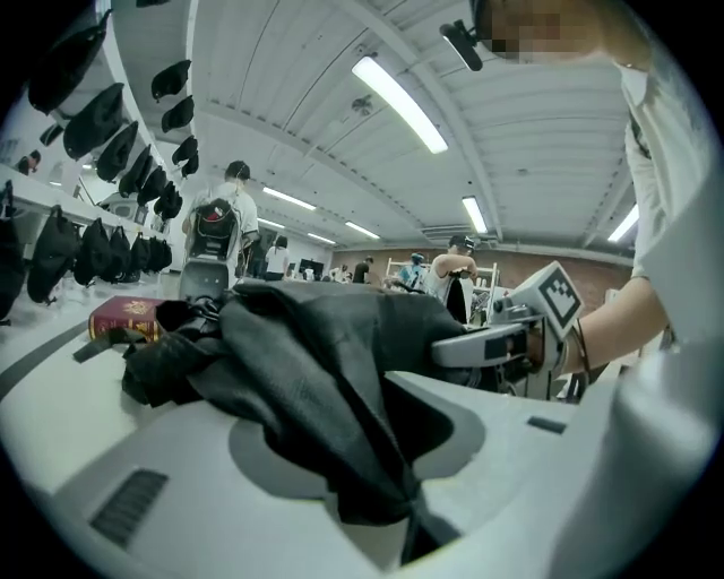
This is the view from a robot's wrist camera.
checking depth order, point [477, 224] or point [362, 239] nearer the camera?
Point [477, 224].
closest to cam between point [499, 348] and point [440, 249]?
Point [499, 348].
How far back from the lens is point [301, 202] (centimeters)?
Approx. 339 centimeters.
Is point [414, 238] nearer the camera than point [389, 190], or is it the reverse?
Point [389, 190].
